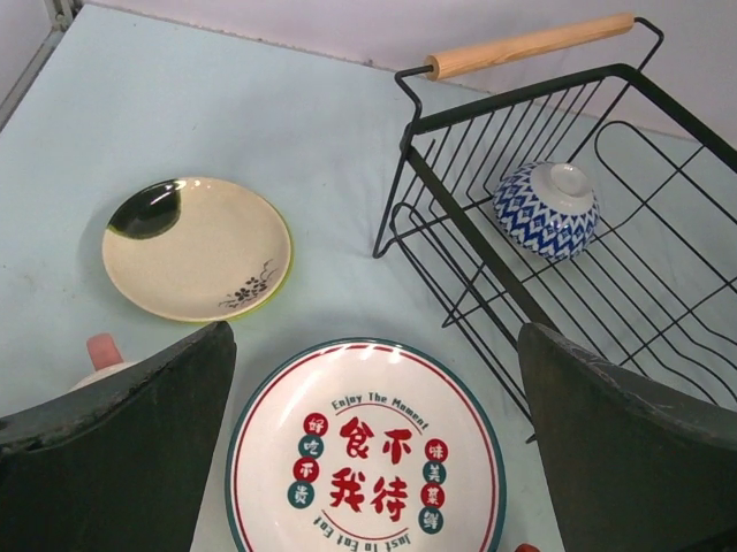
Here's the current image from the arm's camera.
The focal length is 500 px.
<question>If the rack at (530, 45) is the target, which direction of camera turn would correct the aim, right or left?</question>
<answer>right</answer>
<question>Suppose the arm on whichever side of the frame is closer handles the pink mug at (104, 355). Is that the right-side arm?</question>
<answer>no</answer>
